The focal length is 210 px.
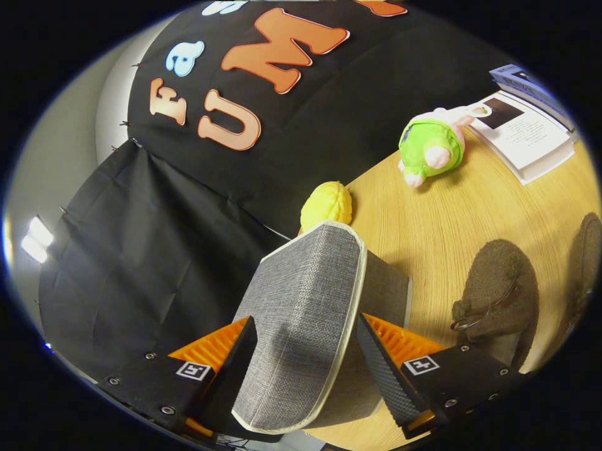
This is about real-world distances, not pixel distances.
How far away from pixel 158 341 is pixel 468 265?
1.157 metres

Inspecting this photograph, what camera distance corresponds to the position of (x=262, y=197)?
100.5cm

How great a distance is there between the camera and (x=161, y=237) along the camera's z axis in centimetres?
85.9

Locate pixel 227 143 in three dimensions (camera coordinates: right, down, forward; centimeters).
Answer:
(-32.1, -41.2, 79.3)

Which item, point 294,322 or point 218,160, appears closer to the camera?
point 294,322

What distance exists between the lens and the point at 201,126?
0.750 metres

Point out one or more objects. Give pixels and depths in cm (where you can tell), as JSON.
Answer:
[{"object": "storage box", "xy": [387, 288], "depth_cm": 20.6}, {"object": "dark fuzzy shoe", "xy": [496, 294]}]

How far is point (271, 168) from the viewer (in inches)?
32.76

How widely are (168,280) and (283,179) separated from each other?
763 millimetres

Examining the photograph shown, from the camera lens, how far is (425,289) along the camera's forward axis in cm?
22.6

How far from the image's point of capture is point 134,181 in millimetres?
910

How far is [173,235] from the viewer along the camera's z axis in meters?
0.881

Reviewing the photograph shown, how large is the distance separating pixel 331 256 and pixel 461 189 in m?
0.265

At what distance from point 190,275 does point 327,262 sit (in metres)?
0.885

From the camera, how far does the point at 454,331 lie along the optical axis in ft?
0.486

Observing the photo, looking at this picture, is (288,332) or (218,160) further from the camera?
(218,160)

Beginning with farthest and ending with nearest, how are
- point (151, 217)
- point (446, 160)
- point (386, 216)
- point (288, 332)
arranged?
1. point (151, 217)
2. point (386, 216)
3. point (446, 160)
4. point (288, 332)

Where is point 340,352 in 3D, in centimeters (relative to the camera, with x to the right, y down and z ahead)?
(3.2, 11.9, 13.5)
